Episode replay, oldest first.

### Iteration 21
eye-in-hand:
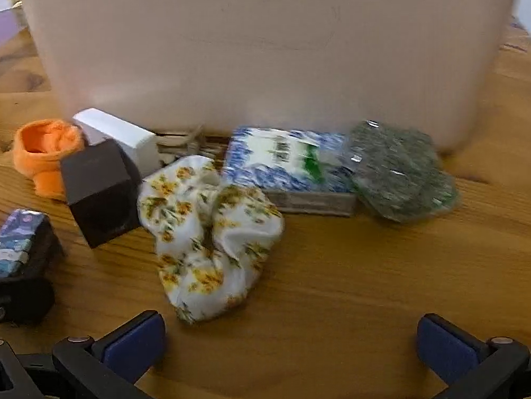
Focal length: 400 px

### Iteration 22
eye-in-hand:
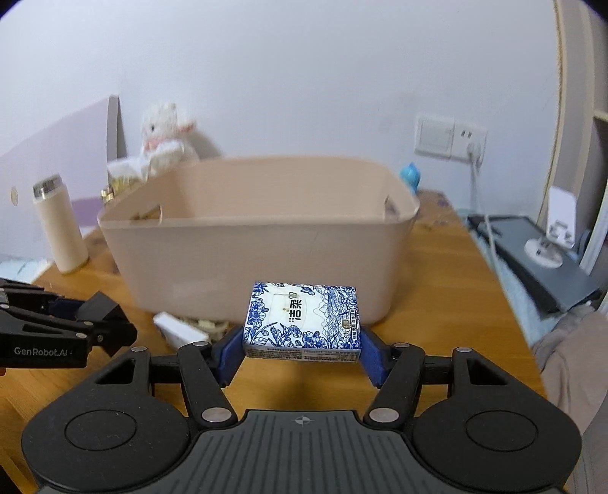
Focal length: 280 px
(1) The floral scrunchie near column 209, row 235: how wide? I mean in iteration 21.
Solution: Roughly 0.054 meters
